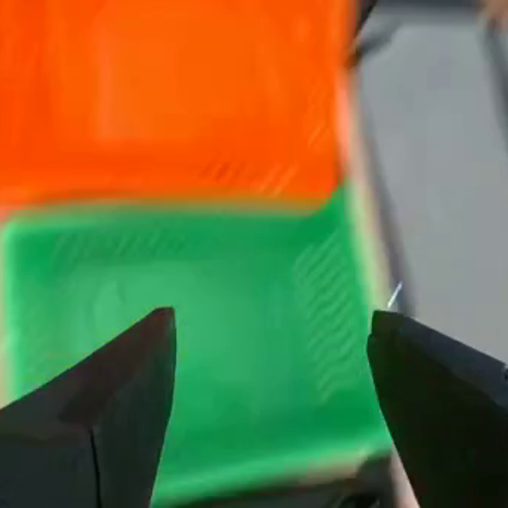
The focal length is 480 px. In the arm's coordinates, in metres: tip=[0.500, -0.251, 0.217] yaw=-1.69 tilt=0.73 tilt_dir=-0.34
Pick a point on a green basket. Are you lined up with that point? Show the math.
Green basket: at (191, 329)
Spot straight below the gripper: (195, 379)
Error right in the image ≈ -0.003 m
Error up in the image ≈ 0.026 m
Image right, in the arm's axes = (cos(yaw), sin(yaw)) = (cos(-1.69), sin(-1.69)) = (-0.119, -0.993)
Image up, in the arm's axes = (-sin(yaw), cos(yaw)) = (0.993, -0.119)
Move = error right · image right + error up · image up = -0.003 · (-0.119, -0.993) + 0.026 · (0.993, -0.119) = (0.026, 0.000) m
Goal = tip + move = (0.500, -0.251) + (0.026, 0.000) = (0.526, -0.251) m
Distance to move = √(0.026² + 0.000²) = 0.026 m
Lined up (within 0.02 m)? 0.026 ≥ 0.02, so no
